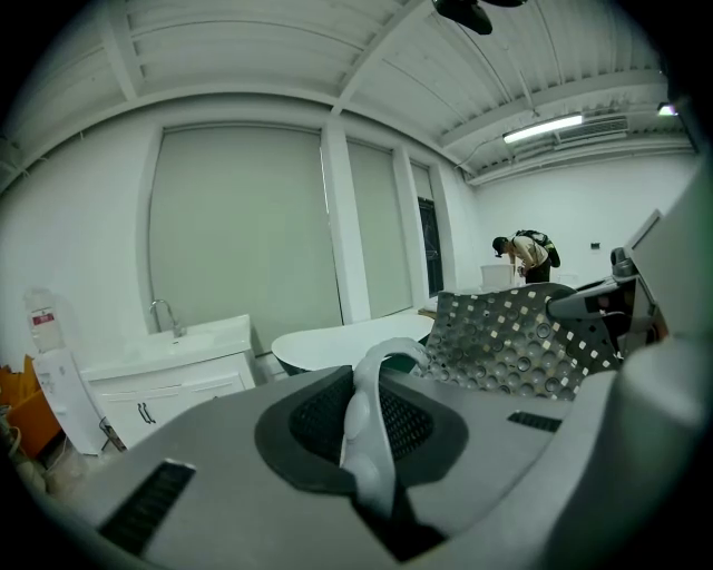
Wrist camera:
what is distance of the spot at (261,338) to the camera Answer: 125.0 centimeters.
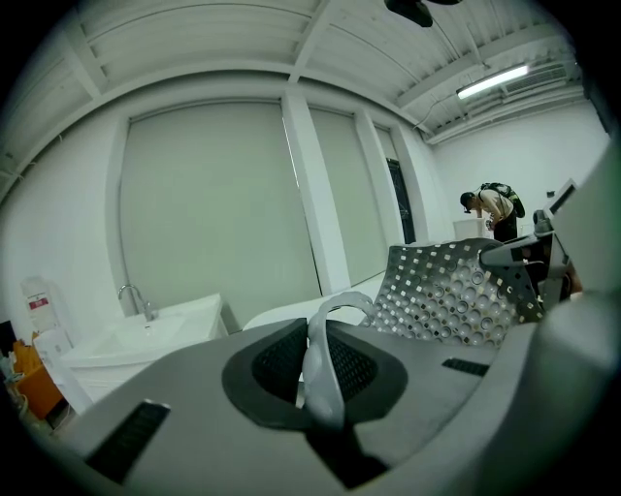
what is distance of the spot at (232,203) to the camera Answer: 104.0 centimeters.
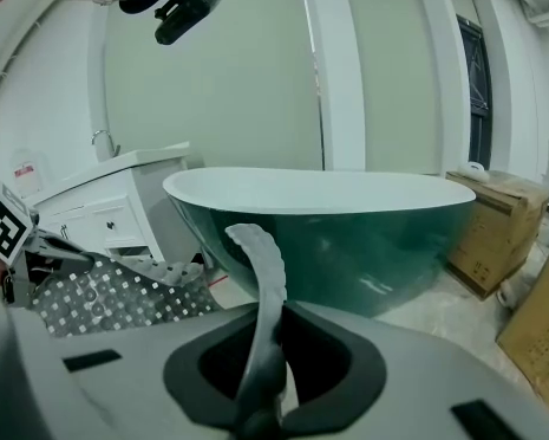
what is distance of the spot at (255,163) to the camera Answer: 114.9 centimeters.
